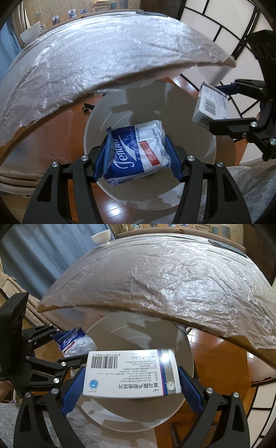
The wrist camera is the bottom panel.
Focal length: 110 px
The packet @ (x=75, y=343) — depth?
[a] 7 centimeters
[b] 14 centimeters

b

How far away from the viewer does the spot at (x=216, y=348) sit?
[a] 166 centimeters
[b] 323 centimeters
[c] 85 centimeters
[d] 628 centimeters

c

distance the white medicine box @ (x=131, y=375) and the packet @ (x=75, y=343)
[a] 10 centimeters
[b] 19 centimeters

a

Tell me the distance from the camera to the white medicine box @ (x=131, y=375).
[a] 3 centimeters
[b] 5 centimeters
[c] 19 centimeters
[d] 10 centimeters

d

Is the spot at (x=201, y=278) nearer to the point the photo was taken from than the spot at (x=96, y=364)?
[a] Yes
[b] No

b

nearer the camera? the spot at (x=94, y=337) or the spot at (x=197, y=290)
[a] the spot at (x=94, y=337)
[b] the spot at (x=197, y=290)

b

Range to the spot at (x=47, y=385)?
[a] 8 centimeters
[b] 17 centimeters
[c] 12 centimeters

a

